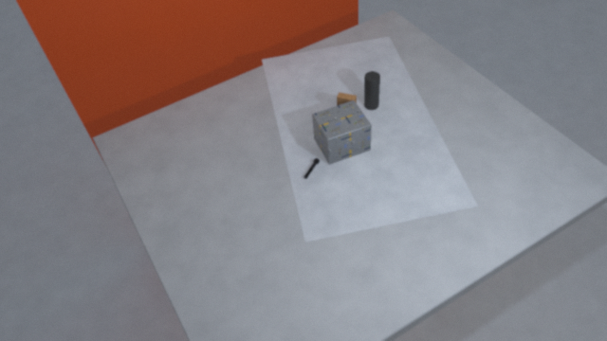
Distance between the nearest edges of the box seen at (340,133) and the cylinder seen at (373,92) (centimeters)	5.8
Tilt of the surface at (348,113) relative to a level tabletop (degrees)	0
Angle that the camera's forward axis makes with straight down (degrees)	41
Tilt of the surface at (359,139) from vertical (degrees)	0
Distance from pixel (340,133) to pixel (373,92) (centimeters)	15.8
